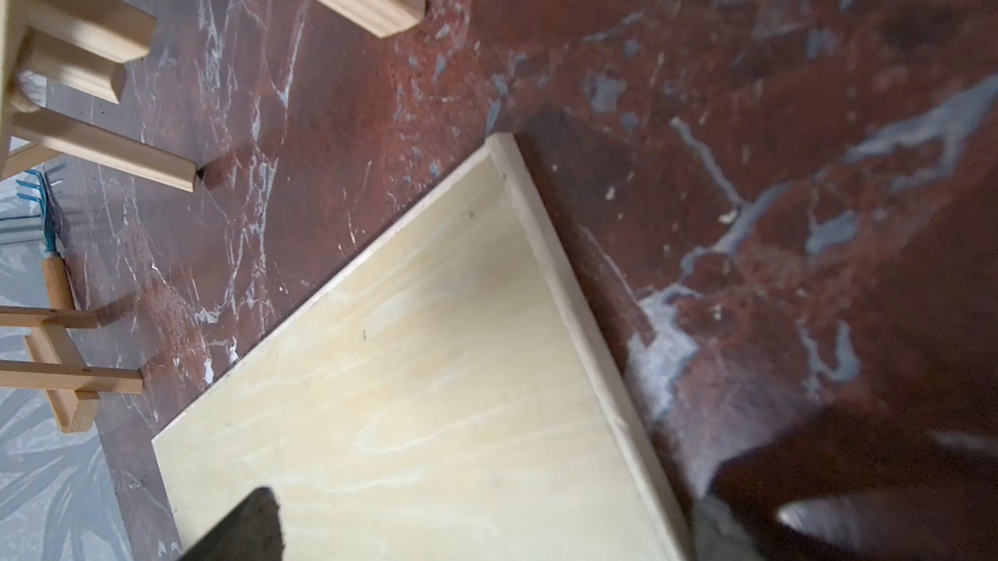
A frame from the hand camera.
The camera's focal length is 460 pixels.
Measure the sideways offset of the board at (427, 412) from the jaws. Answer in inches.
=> 0.7 inches to the left
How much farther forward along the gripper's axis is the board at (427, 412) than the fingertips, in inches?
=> ~1.6 inches
